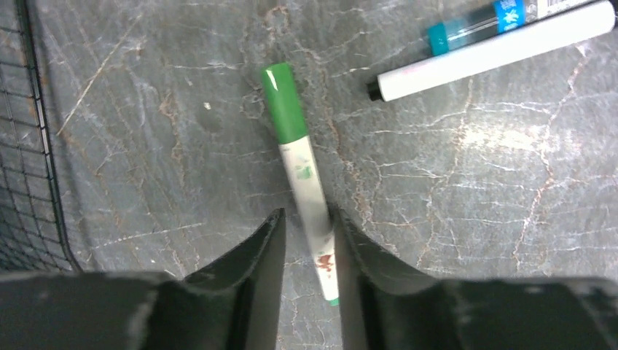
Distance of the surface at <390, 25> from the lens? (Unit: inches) Roughly 4.3 in.
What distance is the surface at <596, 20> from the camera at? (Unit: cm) Somewhere near 8.9 cm.
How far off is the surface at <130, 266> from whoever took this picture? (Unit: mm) Close to 210 mm.
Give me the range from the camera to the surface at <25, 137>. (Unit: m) The depth is 0.177 m.
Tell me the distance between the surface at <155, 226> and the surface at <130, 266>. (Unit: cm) About 4.9 cm.
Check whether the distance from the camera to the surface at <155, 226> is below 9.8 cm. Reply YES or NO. NO
